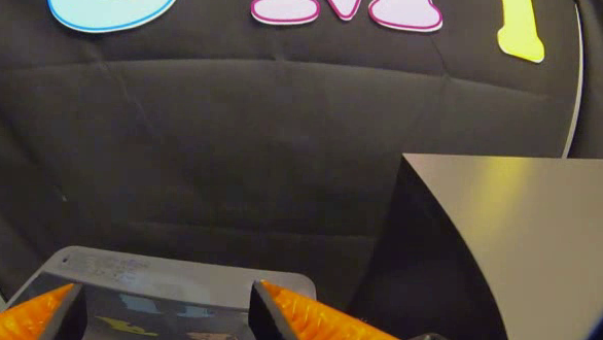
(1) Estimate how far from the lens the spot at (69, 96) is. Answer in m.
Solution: Roughly 0.508 m.
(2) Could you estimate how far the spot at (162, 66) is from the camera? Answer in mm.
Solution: It's roughly 513 mm from the lens.
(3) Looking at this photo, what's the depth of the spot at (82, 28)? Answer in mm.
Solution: 458 mm or so.
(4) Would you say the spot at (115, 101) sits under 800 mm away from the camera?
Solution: Yes
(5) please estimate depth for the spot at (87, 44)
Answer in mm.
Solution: 474 mm, roughly.
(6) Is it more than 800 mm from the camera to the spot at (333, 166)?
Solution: No
